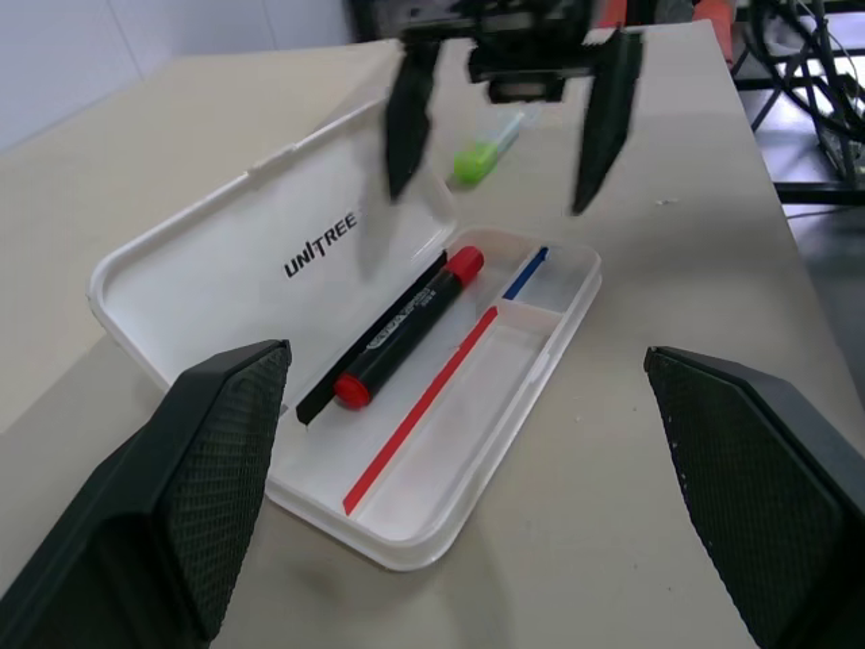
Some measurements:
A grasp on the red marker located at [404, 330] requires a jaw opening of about 1.8 cm.
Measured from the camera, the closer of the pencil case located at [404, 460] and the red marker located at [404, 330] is the pencil case.
